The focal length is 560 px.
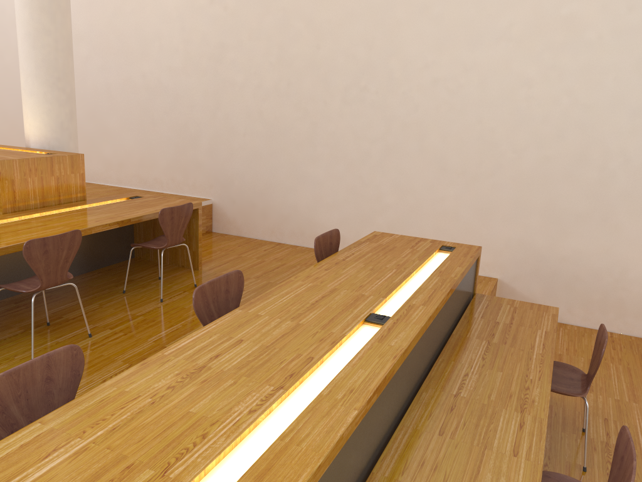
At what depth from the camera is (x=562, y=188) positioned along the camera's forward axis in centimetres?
474

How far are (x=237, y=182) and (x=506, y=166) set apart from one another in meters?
2.80

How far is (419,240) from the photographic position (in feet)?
12.5

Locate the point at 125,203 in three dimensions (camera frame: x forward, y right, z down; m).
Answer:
(4.57, -1.61, -0.31)

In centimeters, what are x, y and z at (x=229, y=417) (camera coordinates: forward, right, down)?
(157, -26, 50)

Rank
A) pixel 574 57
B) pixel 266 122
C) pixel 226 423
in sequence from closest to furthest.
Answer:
pixel 226 423
pixel 574 57
pixel 266 122

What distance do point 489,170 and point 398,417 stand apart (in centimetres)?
330

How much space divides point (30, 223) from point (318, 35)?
124 inches

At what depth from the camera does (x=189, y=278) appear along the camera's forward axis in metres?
4.65

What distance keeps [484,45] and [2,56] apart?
19.9 feet

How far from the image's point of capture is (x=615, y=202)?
15.1 ft

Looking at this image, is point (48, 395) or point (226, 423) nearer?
point (226, 423)

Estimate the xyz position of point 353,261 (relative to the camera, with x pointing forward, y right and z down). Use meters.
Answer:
(3.21, 0.19, 0.12)

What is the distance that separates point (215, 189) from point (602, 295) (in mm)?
4006

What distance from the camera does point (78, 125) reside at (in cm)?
687

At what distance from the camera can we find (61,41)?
469 centimetres

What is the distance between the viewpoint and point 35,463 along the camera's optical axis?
1.34 meters

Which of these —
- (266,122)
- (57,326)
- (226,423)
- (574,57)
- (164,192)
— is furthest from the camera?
(164,192)

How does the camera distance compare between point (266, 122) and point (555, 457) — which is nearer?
point (555, 457)

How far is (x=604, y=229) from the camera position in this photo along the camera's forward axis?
467cm

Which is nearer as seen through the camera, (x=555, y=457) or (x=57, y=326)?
(x=555, y=457)

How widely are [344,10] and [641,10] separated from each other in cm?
246

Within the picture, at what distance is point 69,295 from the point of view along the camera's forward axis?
4.14m
